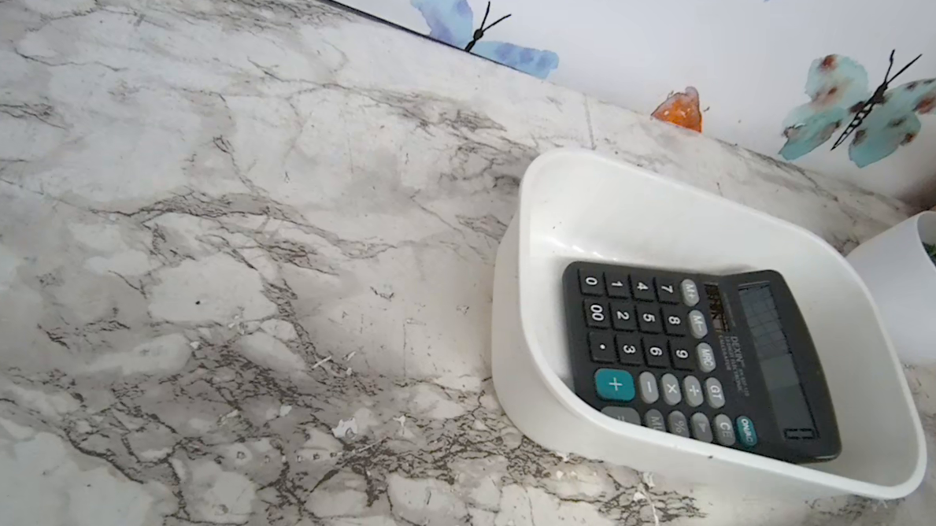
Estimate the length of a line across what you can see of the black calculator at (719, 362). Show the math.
Actual span ≈ 13.9 cm
Edges: (570, 356), (821, 367)
Span in pixels = √((821 - 570)² + (367 - 356)²) = 251 px
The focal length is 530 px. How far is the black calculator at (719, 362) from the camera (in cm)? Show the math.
Depth = focal length · actual span / span in pixels = 530 · 13.9 / 251 = 29.4 cm
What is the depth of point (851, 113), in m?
0.489
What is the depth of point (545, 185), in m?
0.302
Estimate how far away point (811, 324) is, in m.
0.349
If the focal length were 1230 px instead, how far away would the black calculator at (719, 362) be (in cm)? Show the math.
Depth = focal length · actual span / span in pixels = 1230 · 13.9 / 251 = 68.1 cm
